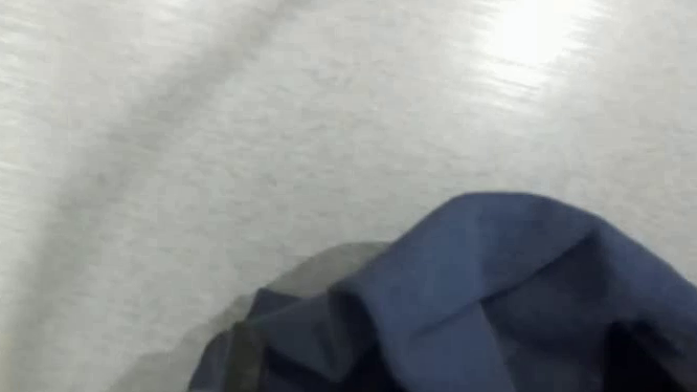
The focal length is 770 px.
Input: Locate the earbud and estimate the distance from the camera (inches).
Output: I don't see any earbud in this image.
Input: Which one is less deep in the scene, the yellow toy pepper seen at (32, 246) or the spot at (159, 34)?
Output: I can't see the yellow toy pepper here.
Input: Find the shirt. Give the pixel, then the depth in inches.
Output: (453, 286), 6.5 inches
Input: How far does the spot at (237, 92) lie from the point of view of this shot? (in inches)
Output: 8.0 inches
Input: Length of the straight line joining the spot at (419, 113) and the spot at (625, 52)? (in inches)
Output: 2.4 inches
